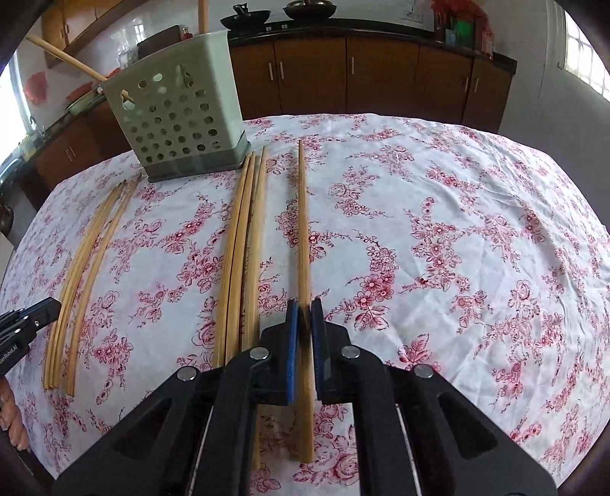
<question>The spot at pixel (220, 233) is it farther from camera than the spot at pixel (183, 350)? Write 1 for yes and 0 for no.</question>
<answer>1</answer>
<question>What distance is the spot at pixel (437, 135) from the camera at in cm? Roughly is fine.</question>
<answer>~27 centimetres</answer>
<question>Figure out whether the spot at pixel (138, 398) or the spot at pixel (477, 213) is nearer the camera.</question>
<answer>the spot at pixel (138, 398)</answer>
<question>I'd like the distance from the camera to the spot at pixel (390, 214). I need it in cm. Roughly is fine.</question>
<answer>~18 centimetres</answer>
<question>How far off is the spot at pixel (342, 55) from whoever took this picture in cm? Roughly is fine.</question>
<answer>~93 centimetres</answer>
